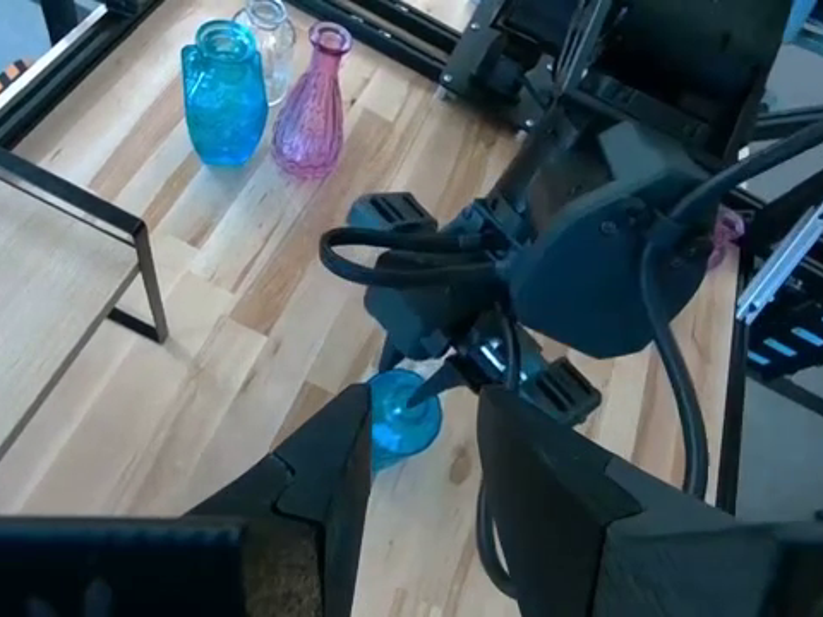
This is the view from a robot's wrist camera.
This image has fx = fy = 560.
From the gripper's perspective, how far above or below its aim is the blue vase seen at (220, 60)? Give it in cm. -> Up 9.4 cm.
Question for the scene: gripper goes 22 cm ahead in its facing direction — is the pink vase seen at (307, 134) still beyond it? Write 1 for yes and 0 for no. -> 1
Sideways move to line up with the blue vase seen at (220, 60), please. Give it in cm. -> Left 14.0 cm.
The pink vase seen at (307, 134) left of the gripper? Write 1 for yes and 0 for no. -> 1
At what distance from the camera does the blue vase seen at (220, 60) appear? Give it in cm. -> About 43.9 cm.
In the end effector frame, what up/down move lines me up with the pink vase seen at (307, 134)? Give it in cm. -> Up 3.6 cm.
